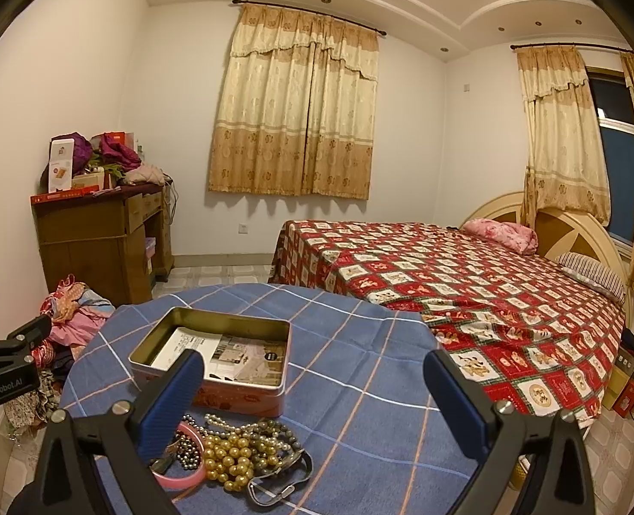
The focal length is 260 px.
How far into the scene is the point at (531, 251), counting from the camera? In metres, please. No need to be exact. About 1.55 metres.
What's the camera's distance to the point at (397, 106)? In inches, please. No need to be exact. About 96 inches.
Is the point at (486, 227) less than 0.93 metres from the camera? No.
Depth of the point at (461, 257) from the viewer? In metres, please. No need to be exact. About 1.16 metres.
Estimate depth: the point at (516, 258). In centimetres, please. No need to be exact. About 138 centimetres.
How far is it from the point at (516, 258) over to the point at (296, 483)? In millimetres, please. About 1817 millimetres.
